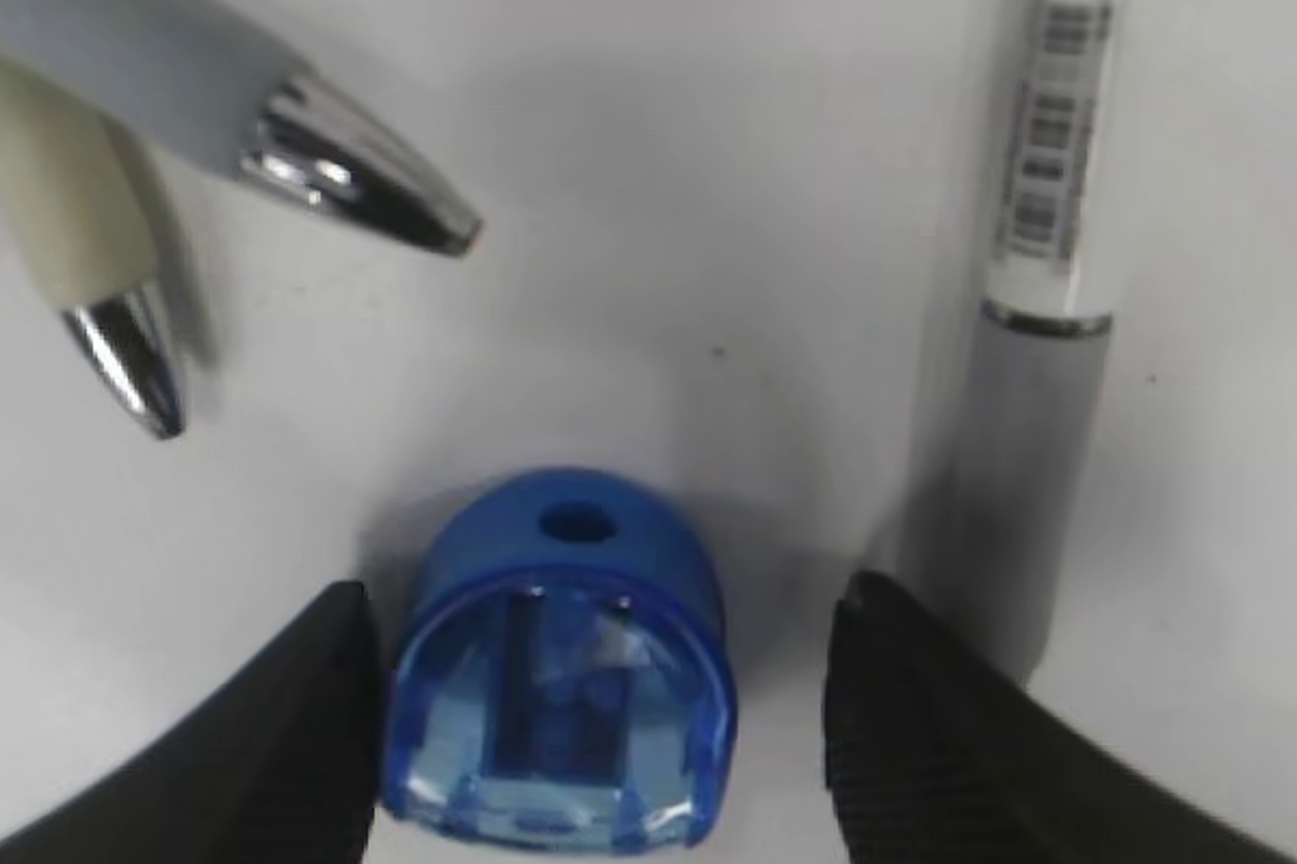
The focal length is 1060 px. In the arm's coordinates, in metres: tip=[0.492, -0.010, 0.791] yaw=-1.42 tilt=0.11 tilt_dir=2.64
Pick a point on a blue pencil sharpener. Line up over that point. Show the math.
Blue pencil sharpener: pixel (559, 663)
Going straight down, the gripper lands at: (597, 607)
Gap right in the image: about -0.003 m
Gap up in the image: about 0.006 m (as if seen from straight overhead; perspective puts the point's pixel below the landing spot)
Image right, in the arm's axes = (cos(yaw), sin(yaw)) = (cos(-1.42), sin(-1.42)) = (0.150, -0.989)
Image up, in the arm's axes = (-sin(yaw), cos(yaw)) = (0.989, 0.150)
Move = gap right * image right + gap up * image up = -0.003 * (0.150, -0.989) + 0.006 * (0.989, 0.150) = (0.005, 0.004) m
New position = tip + move = (0.492, -0.010) + (0.005, 0.004) = (0.497, -0.006) m
Length of the move = sqrt(0.005^2 + 0.004^2) = 0.006 m
Lined up to begin with (within 0.02 m)? 0.006 < 0.02, so yes
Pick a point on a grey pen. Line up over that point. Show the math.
Grey pen: pixel (1040, 341)
Going straight down, the gripper lands at: (597, 607)
Gap right in the image: about 0.040 m
Gap up in the image: about 0.037 m
Image right, in the arm's axes = (cos(yaw), sin(yaw)) = (cos(-1.42), sin(-1.42)) = (0.150, -0.989)
Image up, in the arm's axes = (-sin(yaw), cos(yaw)) = (0.989, 0.150)
Move = gap right * image right + gap up * image up = 0.040 * (0.150, -0.989) + 0.037 * (0.989, 0.150) = (0.043, -0.034) m
New position = tip + move = (0.492, -0.010) + (0.043, -0.034) = (0.535, -0.044) m
Length of the move = sqrt(0.043^2 + (-0.034)^2) = 0.055 m
Lined up to begin with (within 0.02 m)? 0.055 >= 0.02, so no
